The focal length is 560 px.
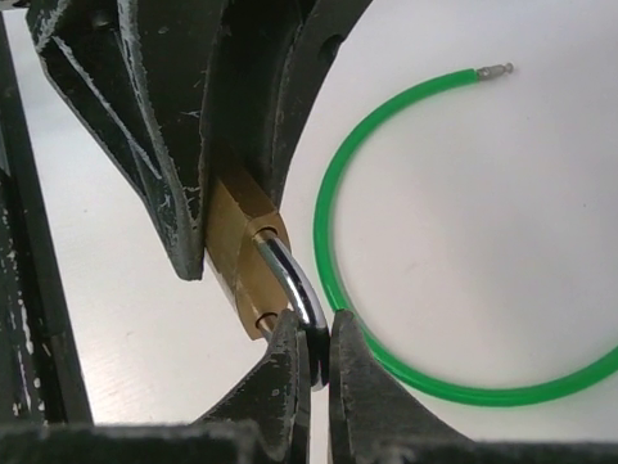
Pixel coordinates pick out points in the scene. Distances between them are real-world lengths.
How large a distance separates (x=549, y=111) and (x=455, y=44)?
10.9 centimetres

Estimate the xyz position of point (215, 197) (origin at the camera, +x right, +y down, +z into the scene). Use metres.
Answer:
(-0.026, -0.010, 0.157)

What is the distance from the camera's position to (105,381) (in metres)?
0.399

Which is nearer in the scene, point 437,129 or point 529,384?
point 529,384

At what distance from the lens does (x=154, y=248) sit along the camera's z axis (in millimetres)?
446

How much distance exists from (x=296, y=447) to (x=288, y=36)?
0.102 m

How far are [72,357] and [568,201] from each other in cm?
40.0

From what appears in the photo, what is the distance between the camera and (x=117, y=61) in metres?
0.149

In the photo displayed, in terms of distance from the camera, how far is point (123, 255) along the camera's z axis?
0.446 metres

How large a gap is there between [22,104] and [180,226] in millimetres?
450

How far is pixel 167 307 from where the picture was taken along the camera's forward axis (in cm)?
42.2

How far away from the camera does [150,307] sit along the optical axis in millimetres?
423

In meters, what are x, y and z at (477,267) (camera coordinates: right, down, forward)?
(0.128, 0.028, 0.416)

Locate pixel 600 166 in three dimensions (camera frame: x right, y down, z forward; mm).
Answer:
(240, -54, 448)

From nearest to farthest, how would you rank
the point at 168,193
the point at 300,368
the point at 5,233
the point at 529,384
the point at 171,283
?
the point at 300,368 < the point at 168,193 < the point at 529,384 < the point at 171,283 < the point at 5,233

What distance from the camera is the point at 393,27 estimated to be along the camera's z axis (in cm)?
53.6

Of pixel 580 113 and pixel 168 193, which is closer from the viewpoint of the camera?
pixel 168 193

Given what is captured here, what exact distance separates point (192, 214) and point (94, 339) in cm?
30.0

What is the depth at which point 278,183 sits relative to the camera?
0.167m

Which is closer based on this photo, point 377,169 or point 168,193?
point 168,193

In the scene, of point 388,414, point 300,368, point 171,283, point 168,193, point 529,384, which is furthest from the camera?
point 171,283

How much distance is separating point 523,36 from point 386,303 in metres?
0.298

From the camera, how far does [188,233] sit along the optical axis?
0.162m
